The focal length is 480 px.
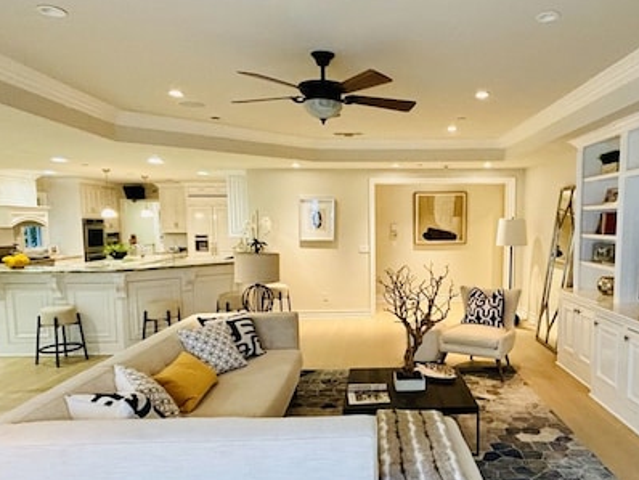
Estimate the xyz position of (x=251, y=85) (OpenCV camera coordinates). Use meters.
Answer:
(-0.54, -1.30, 4.37)

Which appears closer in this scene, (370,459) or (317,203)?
(370,459)

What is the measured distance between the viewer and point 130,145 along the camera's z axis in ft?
19.3

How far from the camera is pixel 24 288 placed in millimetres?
6310

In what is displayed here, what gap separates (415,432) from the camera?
231 centimetres

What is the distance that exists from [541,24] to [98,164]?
22.0 ft

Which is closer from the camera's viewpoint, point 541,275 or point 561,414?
point 561,414

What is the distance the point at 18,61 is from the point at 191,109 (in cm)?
161

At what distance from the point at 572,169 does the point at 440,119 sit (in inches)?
73.7

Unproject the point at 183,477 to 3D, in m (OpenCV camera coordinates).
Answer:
(-0.49, 0.88, 1.84)

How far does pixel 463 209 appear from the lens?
873cm

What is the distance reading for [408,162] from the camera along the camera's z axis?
7.01m

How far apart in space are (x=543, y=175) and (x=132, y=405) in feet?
20.5

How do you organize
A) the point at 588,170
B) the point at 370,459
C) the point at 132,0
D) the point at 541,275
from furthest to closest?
the point at 541,275, the point at 588,170, the point at 132,0, the point at 370,459

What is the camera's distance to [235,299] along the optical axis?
659 centimetres

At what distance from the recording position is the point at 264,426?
6.18 ft

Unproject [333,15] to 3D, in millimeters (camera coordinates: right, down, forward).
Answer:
(101, -1282, 2890)

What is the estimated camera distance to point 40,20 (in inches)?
126

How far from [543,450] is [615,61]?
2.86 metres

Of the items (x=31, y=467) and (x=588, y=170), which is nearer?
(x=31, y=467)

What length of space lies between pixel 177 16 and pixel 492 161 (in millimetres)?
4858

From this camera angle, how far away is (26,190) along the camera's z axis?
936cm

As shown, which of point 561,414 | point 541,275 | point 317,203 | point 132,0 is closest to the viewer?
point 132,0
